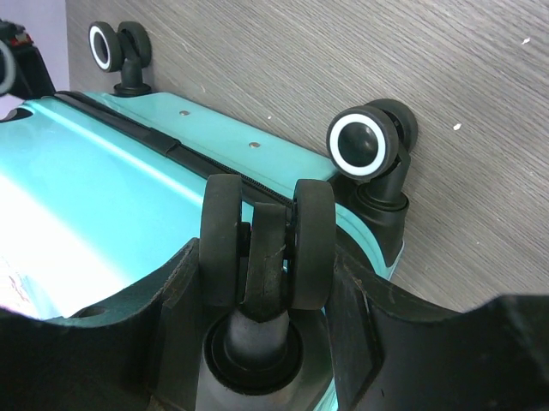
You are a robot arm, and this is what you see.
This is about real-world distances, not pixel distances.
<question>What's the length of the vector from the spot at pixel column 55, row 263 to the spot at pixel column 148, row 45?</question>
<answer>30.4 cm</answer>
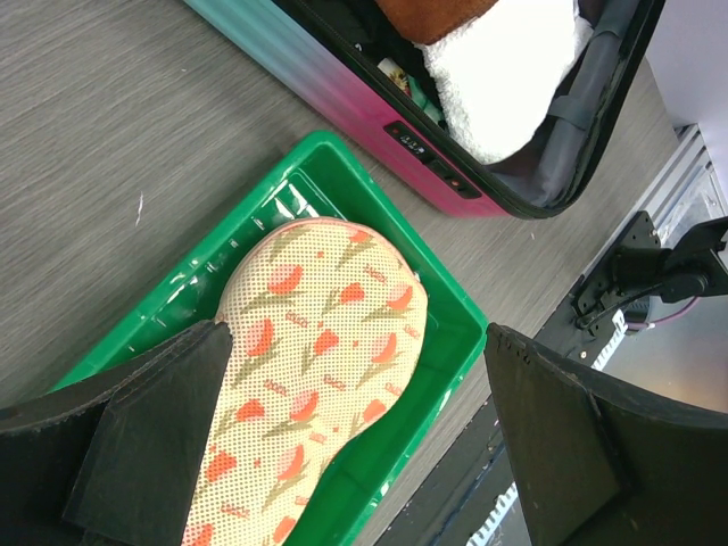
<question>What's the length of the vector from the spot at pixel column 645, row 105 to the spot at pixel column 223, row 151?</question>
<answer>61.8 cm</answer>
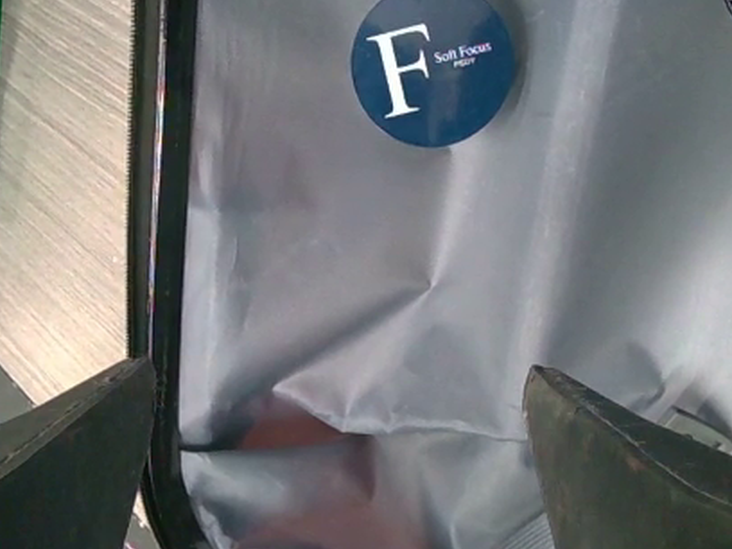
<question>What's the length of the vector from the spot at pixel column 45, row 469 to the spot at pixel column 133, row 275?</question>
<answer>20.4 cm</answer>
